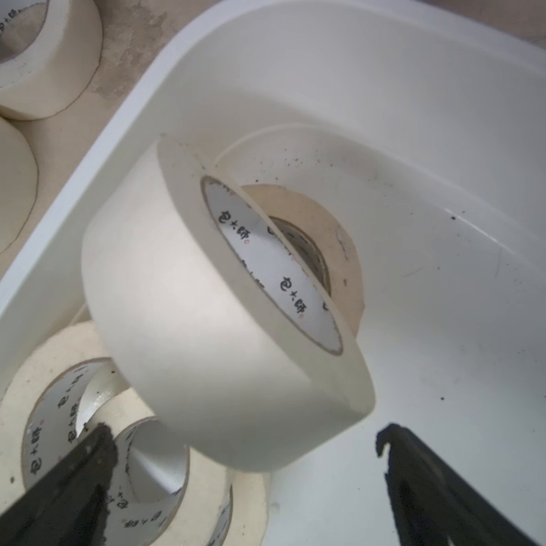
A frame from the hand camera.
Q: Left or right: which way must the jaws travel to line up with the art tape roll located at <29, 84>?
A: left
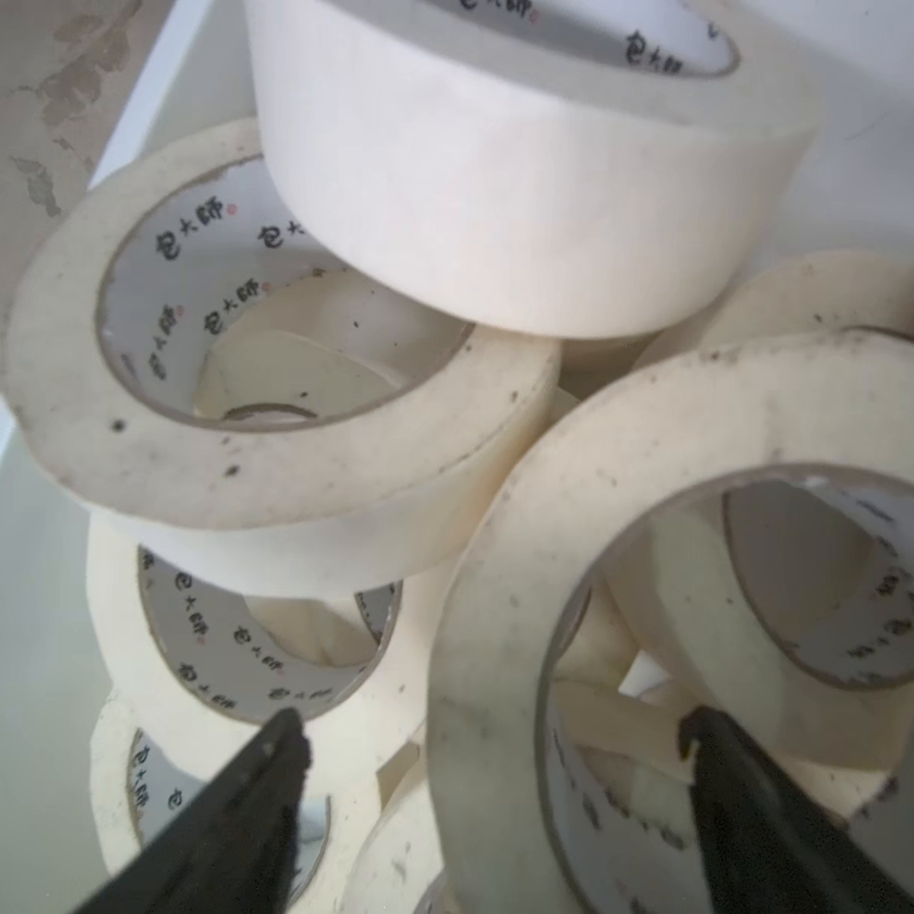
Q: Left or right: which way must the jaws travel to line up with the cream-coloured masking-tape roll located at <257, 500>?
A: left
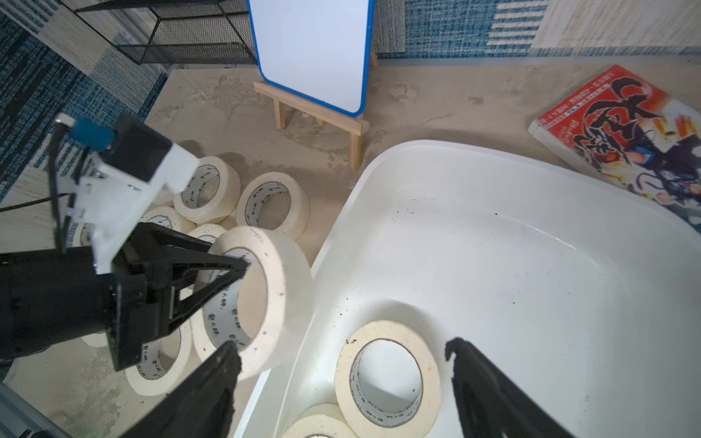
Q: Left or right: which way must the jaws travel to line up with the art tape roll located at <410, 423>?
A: right
